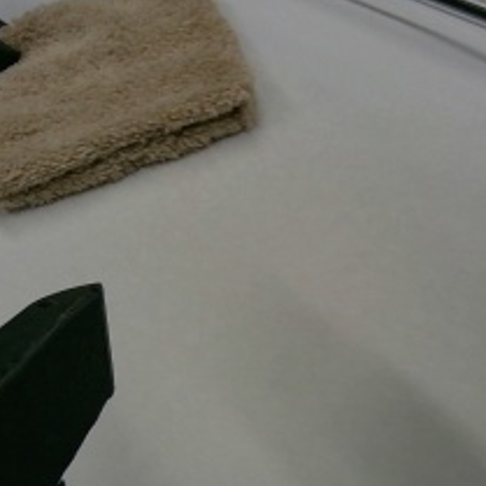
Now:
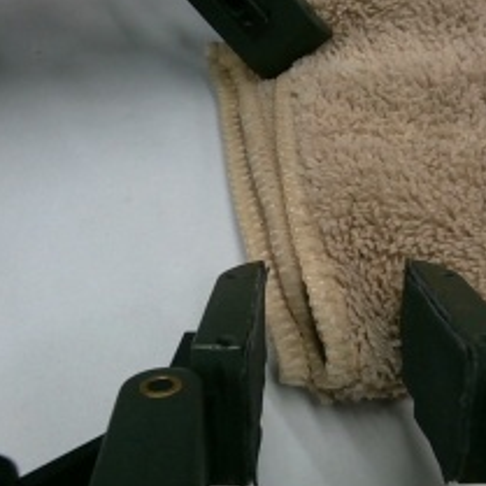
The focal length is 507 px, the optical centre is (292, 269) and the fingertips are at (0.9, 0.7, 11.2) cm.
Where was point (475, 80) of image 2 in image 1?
[82, 53]
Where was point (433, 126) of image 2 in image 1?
[64, 81]
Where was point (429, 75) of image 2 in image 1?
[62, 57]
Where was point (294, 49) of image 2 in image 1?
out of view
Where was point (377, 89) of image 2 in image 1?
[35, 71]
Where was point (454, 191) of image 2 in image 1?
[65, 107]
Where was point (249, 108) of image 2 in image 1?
out of view
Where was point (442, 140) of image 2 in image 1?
[67, 86]
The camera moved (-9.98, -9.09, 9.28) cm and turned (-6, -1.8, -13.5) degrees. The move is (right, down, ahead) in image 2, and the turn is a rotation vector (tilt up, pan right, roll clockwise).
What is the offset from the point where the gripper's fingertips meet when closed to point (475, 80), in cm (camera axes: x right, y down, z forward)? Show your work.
Match in image 1: (82, 53)
Lens distortion: small
With the camera's turn undone = (82, 53) rotated by (6, 1.8, 13.5) degrees = (154, -54)
Parallax in x = 154 - 475 = -321 px
Pixels from centre = 154 - 292 = -138 px
Depth = (focal length × move right - pixels from centre × move ahead) / parallax = (507 × (-9.98) - (-138) × 9.28) / (-321) = (-5059.86 - (-1280.64)) / (-321) = -3779.22 / (-321) = 11.8 cm
Right of the camera = (x - centre x) × depth / focal length = (475 - 292) × 11.8 / 507 = 4.3 cm
Down from the camera = (y - centre y) × depth / focal length = (80 - 269) × 11.8 / 507 = -4.4 cm
Offset = (right, down, depth) - fingertips = (4.3, -4.4, 11.8) - (0.9, 0.7, 11.2) = (3.4, -5.1, 0.6) cm
If I closed now, would that point be between the fingertips? no
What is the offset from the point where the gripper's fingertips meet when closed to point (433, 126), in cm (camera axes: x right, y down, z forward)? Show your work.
Match in image 1: (64, 81)
Lens distortion: small
With the camera's turn undone = (64, 81) rotated by (6, 1.8, 13.5) degrees = (130, -28)
Parallax in x = 130 - 433 = -303 px
Pixels from centre = 130 - 292 = -162 px
Depth = (focal length × move right - pixels from centre × move ahead) / parallax = (507 × (-9.98) - (-162) × 9.28) / (-303) = (-5059.86 - (-1503.36)) / (-303) = -3556.5 / (-303) = 11.7 cm
Right of the camera = (x - centre x) × depth / focal length = (433 - 292) × 11.7 / 507 = 3.3 cm
Down from the camera = (y - centre y) × depth / focal length = (126 - 269) × 11.7 / 507 = -3.3 cm
Offset = (right, down, depth) - fingertips = (3.3, -3.3, 11.7) - (0.9, 0.7, 11.2) = (2.4, -4.0, 0.5) cm
If I closed now, would that point be between the fingertips? no
